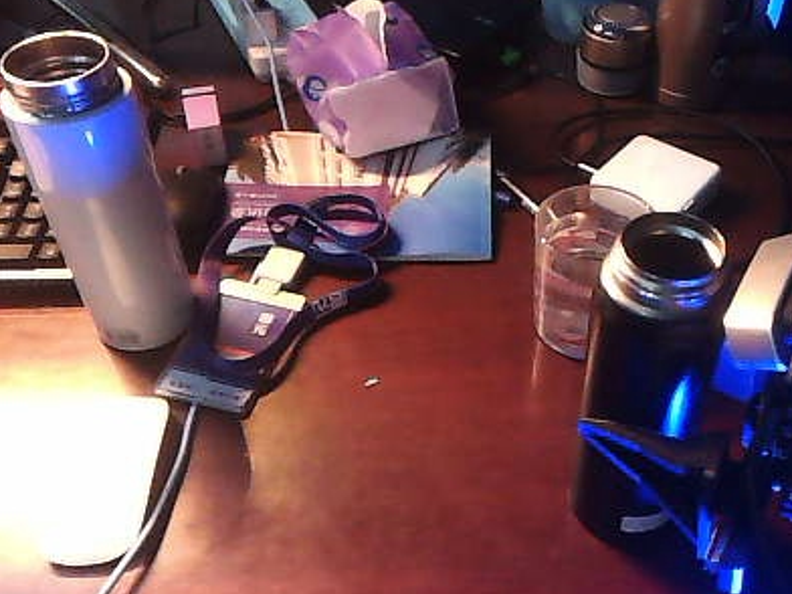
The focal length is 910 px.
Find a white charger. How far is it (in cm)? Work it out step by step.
Pixel: (653, 174)
Edges: (613, 157), (704, 195)
Size in pixels = √((704 - 613)² + (195 - 157)²) = 99 px
Physical size ≈ 8.0 cm
Distance from the camera = focal length × physical size / size in pixels = 910 × 8.0 / 99 = 73.5 cm
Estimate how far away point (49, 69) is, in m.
0.492
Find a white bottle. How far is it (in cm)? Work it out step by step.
Pixel: (95, 194)
Edges: (39, 34), (171, 342)
Size in pixels = √((171 - 39)² + (342 - 34)²) = 335 px
Physical size ≈ 20.6 cm
Distance from the camera = focal length × physical size / size in pixels = 910 × 20.6 / 335 = 56.0 cm
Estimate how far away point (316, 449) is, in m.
0.557
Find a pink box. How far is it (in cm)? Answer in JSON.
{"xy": [372, 83], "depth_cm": 70.3}
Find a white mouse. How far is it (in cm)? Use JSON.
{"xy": [100, 475], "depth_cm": 53.0}
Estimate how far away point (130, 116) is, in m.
0.514
